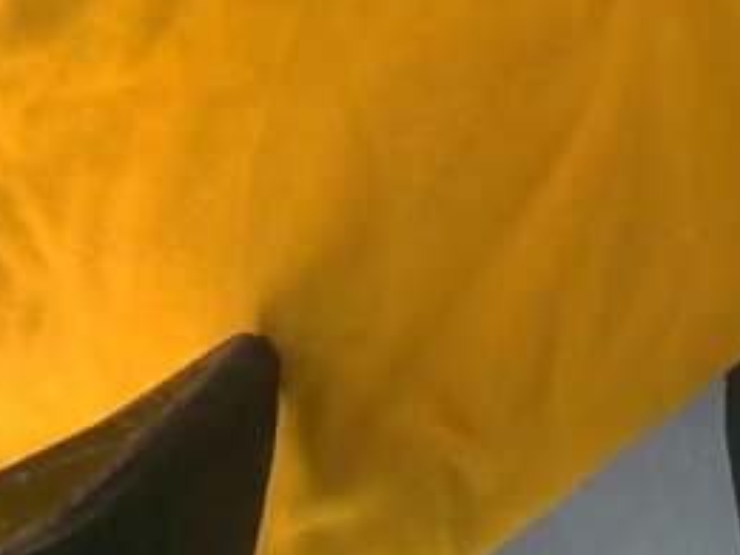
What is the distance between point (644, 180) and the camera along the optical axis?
0.432 ft

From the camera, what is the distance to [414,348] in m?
0.145

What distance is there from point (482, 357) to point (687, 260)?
29 mm

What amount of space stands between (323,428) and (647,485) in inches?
2.49

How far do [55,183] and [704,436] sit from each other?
0.347 ft

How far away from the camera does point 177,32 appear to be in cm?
15.1

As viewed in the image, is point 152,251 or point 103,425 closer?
point 103,425

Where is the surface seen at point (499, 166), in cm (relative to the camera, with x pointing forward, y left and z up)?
(14.0, -1.7, 1.4)

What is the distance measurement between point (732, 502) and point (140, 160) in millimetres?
108

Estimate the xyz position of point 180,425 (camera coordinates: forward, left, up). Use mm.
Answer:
(112, 18, -14)

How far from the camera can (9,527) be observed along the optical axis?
0.291 feet

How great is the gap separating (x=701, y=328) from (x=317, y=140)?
0.056 metres

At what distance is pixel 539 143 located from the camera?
13.8 centimetres

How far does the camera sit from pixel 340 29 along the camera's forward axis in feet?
0.481

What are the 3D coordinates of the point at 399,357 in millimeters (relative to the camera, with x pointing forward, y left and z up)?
(146, -4, -10)

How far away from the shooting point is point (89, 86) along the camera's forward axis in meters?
0.154

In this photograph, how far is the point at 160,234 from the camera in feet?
0.519

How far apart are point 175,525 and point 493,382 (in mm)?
47

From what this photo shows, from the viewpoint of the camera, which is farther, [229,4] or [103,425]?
[229,4]

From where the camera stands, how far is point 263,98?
0.496ft
